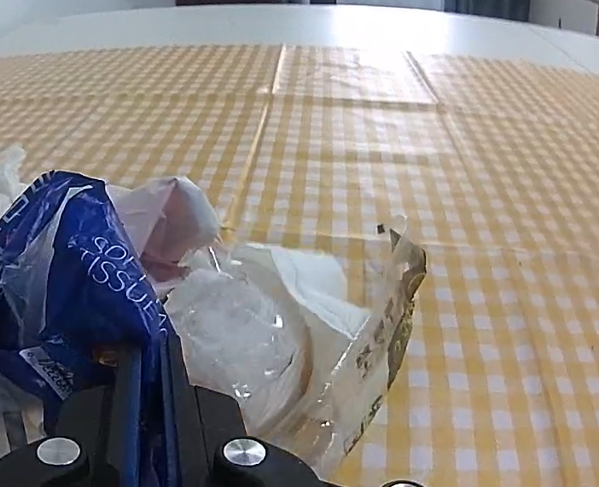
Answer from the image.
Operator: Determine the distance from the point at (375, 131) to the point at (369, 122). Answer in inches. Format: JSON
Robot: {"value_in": 0.9}
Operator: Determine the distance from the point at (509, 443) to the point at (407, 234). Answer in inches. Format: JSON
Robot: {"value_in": 6.7}
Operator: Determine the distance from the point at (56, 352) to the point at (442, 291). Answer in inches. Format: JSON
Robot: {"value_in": 9.7}
